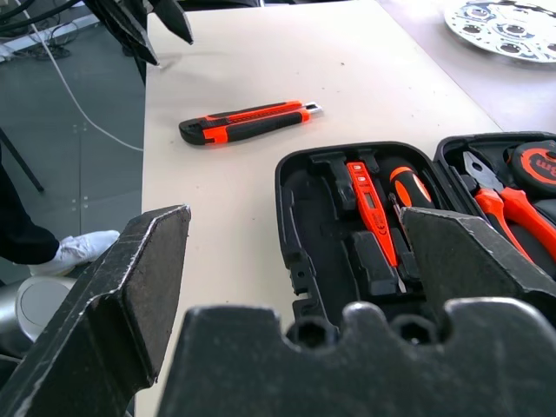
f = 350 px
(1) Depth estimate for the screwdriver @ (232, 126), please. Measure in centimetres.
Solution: 34.0 centimetres
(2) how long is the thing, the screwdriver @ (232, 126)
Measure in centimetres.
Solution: 14.9 centimetres
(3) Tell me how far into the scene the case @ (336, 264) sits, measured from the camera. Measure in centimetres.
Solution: 25.7 centimetres
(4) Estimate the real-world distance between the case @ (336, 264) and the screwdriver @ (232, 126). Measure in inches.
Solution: 6.7 inches
